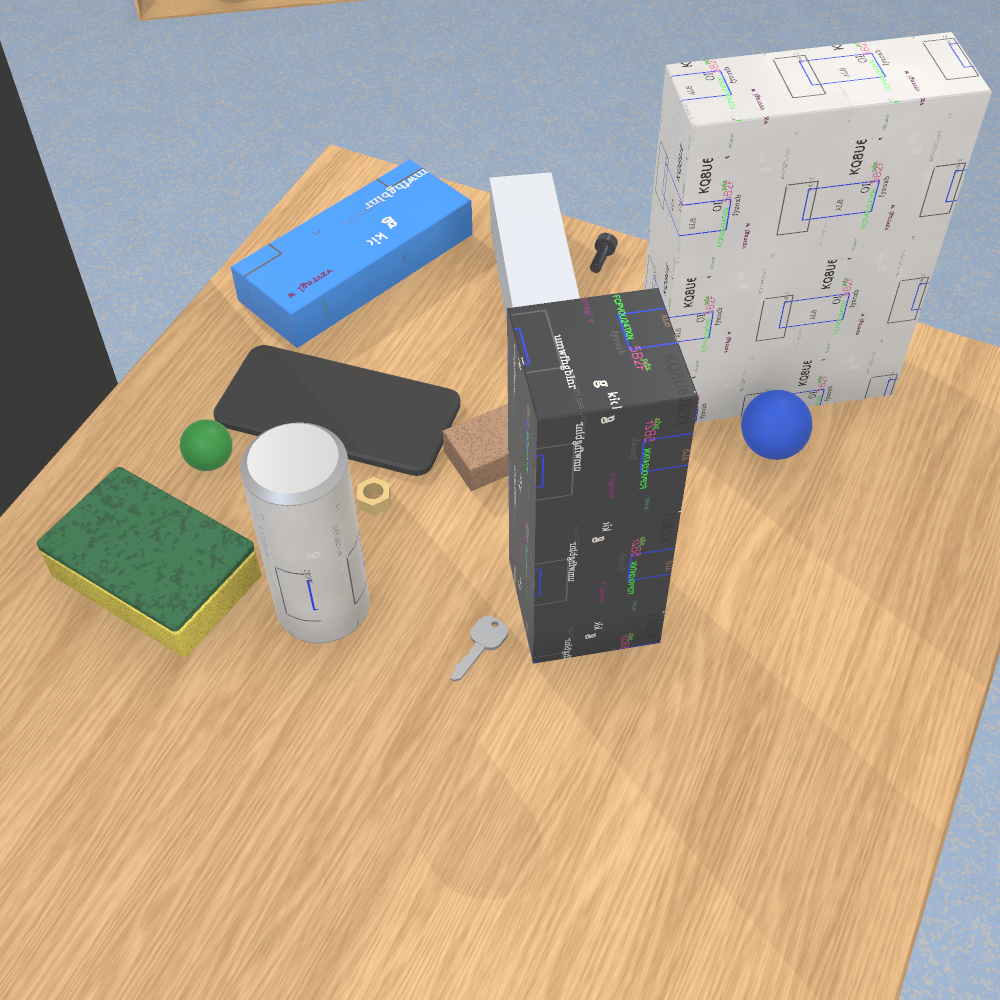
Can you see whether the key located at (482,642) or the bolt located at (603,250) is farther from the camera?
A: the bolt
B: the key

A: the bolt

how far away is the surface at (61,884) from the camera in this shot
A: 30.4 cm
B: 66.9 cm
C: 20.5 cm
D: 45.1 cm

B: 66.9 cm

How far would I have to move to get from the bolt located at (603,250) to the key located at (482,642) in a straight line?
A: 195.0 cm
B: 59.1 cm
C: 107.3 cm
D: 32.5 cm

D: 32.5 cm

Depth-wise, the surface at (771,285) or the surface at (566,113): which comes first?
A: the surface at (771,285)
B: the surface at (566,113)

A: the surface at (771,285)

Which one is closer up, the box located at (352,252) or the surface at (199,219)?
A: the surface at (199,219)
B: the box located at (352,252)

B: the box located at (352,252)

